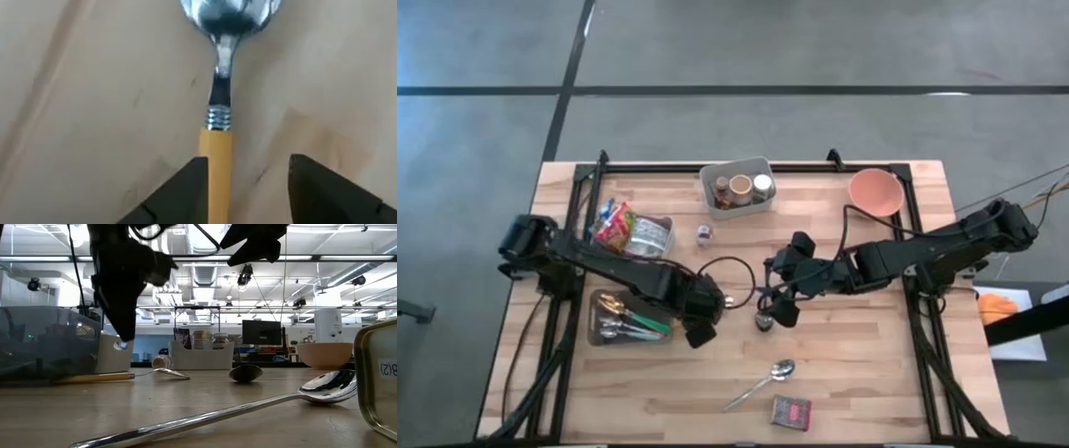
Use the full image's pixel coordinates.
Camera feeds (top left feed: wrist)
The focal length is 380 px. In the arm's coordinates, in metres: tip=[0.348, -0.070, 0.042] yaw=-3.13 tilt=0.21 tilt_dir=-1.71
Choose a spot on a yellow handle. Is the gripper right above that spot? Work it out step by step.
Yellow handle: pixel (217, 182)
Spot straight below the gripper: (236, 135)
Offset right in the picture ≈ -0.008 m
Offset up in the picture ≈ -0.018 m
Picture right, in the arm's axes = (cos(yaw), sin(yaw)) = (cos(-3.13), sin(-3.13)) = (-1.000, -0.012)
Picture up, in the arm's axes = (-sin(yaw), cos(yaw)) = (0.012, -1.000)
Move = offset right × picture right + offset up × picture up = -0.008 × (-1.000, -0.012) + (-0.018) × (0.012, -1.000) = (0.008, 0.018) m
Target = tip + move = (0.348, -0.070) + (0.008, 0.018) = (0.356, -0.052) m
Distance to move = √(0.008² + 0.018²) = 0.01970 m
Lined up (within 0.02 m)? 0.01970 < 0.02, so yes
